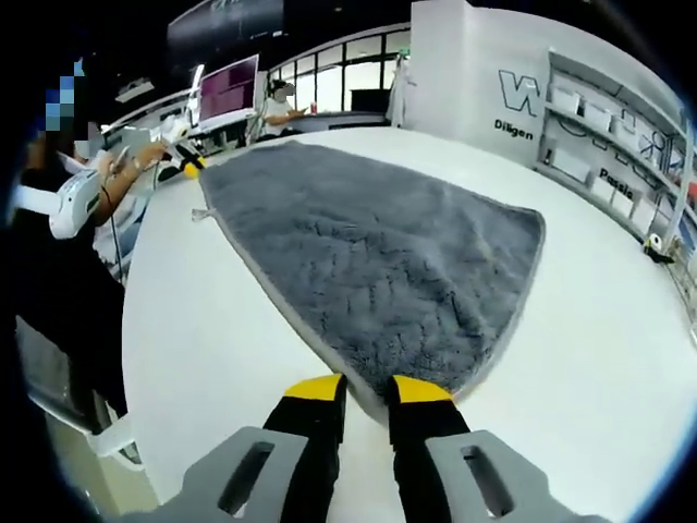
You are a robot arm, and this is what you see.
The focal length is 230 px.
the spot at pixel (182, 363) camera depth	113 millimetres
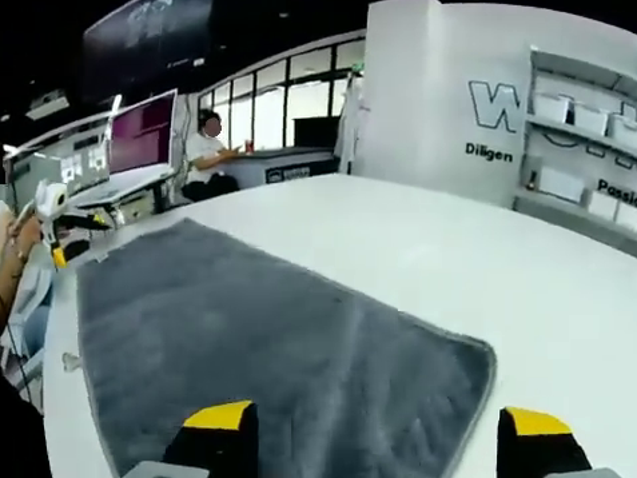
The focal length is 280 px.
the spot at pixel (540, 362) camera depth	204 millimetres
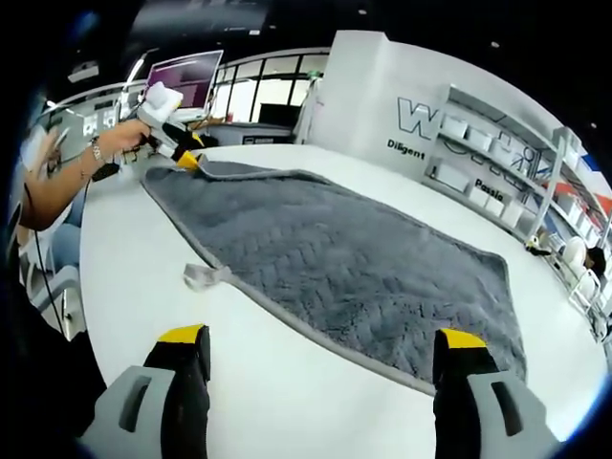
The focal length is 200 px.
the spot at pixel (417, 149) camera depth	2223 millimetres
